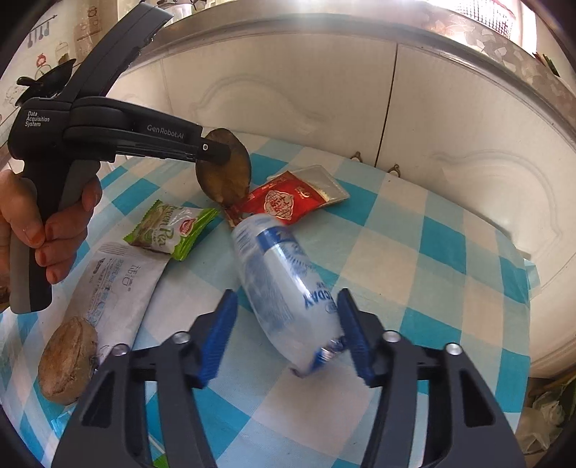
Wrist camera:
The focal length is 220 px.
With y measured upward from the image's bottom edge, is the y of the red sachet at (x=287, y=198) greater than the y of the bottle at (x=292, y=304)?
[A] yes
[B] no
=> [A] yes
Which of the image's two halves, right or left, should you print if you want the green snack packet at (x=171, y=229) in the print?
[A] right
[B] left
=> [B] left
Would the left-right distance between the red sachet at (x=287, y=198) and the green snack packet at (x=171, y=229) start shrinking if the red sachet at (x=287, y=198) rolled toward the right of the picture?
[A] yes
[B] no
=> [B] no
